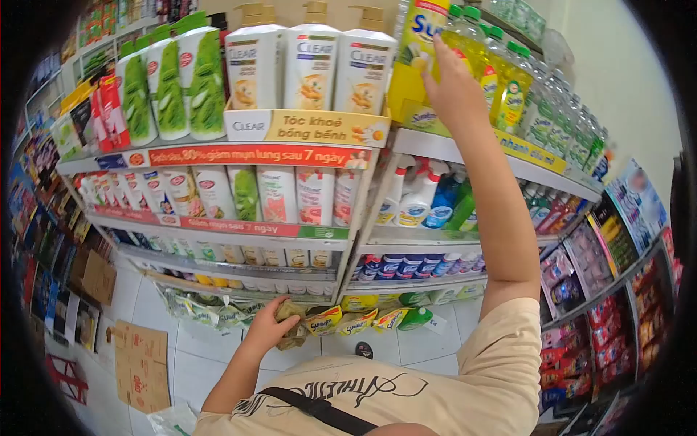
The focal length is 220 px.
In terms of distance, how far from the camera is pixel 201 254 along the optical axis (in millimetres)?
724

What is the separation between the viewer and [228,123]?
0.323 m

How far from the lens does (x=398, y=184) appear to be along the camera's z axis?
0.594m

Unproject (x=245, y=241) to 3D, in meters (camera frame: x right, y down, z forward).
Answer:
(-0.339, 0.111, 0.660)

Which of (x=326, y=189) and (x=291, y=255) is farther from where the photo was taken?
(x=291, y=255)

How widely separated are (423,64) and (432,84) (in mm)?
80

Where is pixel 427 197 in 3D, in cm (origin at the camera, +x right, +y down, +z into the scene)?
(23.2, -3.1, 64.1)

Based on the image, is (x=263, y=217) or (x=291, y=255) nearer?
(x=263, y=217)

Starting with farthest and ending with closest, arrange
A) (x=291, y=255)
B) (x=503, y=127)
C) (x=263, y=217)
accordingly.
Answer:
(x=291, y=255), (x=263, y=217), (x=503, y=127)

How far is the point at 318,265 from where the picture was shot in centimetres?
83.0

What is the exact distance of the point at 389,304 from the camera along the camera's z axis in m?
1.347

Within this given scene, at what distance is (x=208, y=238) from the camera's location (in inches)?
26.81

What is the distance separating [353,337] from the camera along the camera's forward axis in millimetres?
1282

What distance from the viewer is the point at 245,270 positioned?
2.593ft

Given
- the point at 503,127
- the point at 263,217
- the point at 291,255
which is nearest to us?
the point at 503,127

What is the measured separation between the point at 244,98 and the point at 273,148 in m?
0.105

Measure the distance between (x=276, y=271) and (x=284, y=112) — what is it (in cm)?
65.9

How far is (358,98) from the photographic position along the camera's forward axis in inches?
13.00

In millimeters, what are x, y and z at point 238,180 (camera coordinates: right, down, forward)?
(-252, -61, 459)

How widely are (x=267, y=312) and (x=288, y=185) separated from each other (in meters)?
0.288

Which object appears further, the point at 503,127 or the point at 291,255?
the point at 291,255

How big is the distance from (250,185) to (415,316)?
1.233m

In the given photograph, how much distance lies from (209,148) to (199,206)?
0.270 meters
